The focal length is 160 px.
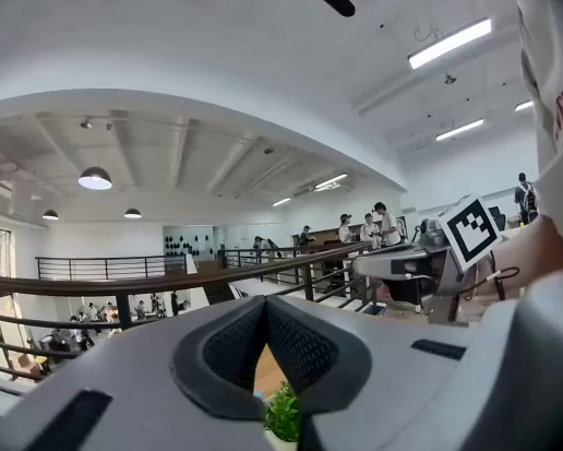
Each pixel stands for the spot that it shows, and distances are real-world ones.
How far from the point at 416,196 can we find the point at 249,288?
551.8cm

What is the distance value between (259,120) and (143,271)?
5.966 meters

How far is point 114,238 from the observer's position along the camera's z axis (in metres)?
3.829

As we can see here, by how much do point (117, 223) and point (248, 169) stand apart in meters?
4.743

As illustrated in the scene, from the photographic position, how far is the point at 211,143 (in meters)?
3.488

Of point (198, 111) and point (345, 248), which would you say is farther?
point (345, 248)

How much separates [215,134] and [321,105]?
246.3 centimetres

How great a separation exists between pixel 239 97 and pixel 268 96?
1.204 feet

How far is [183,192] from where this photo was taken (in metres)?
5.254

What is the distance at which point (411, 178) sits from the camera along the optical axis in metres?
4.110

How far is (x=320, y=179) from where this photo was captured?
17.879ft

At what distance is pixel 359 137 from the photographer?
2480mm

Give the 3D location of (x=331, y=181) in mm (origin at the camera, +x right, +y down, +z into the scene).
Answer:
(1629, -1407, 5193)

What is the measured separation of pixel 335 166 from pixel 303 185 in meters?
1.263

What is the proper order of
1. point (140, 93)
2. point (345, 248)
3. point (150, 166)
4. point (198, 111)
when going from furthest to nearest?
point (150, 166), point (345, 248), point (198, 111), point (140, 93)

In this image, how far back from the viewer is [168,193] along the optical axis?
4928 mm

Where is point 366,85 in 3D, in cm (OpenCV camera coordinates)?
(156.1, -243.7, 222.9)

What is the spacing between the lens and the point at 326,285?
9.958 feet

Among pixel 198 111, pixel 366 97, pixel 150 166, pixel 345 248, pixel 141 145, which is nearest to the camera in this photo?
pixel 198 111

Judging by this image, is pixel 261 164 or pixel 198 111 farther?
pixel 261 164

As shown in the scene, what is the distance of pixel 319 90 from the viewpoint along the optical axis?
6.514 ft

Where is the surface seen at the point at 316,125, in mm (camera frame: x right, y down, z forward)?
(423, -1141, 1693)

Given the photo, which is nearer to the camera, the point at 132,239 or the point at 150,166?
the point at 150,166
